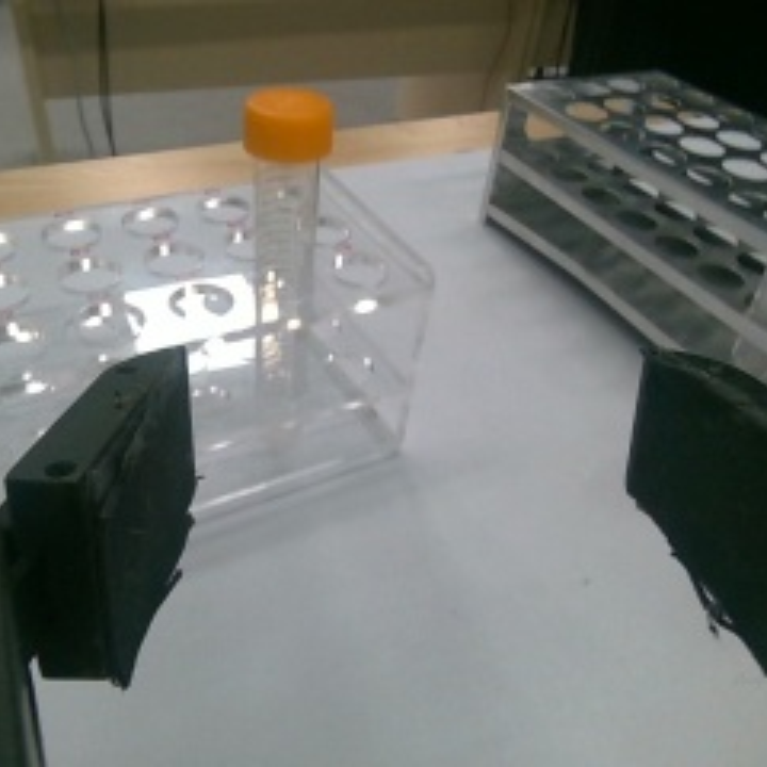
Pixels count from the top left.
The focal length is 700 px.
Verify: width of the orange cap at pixel x=289, y=113 > 0.9 centimetres? Yes or no?
yes

distance camera the orange cap at pixel x=289, y=113
Reply in plain English.
The scene depth at the orange cap at pixel x=289, y=113 is 15.6 centimetres.

